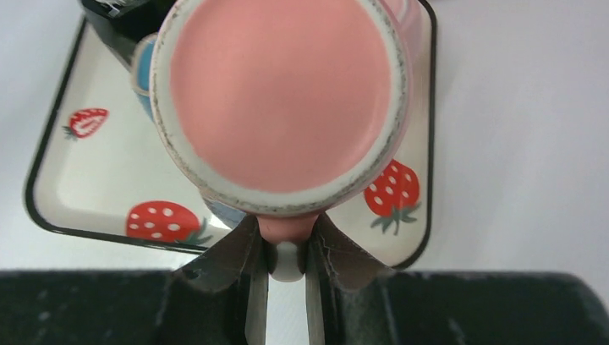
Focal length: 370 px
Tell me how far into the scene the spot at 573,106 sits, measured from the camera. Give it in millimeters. Close to 312 millimeters.
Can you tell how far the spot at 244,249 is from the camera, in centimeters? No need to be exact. The depth is 9 centimeters.
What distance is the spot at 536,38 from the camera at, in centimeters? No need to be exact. 33 centimeters, roughly.
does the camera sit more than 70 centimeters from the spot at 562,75 No
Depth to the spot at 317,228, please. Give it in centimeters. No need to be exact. About 11 centimeters.
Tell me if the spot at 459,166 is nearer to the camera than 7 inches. No
